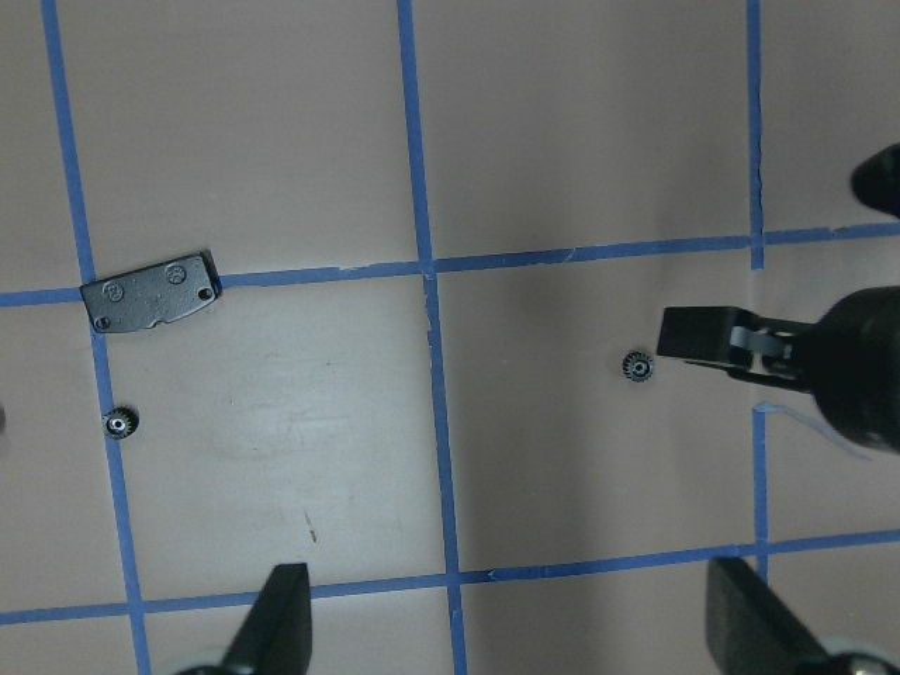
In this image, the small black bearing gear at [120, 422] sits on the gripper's left.
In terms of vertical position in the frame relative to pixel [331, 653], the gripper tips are further up.
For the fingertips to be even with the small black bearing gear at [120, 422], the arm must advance 30 cm.
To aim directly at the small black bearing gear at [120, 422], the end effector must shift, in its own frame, down.
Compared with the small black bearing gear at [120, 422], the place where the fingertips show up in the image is lower.
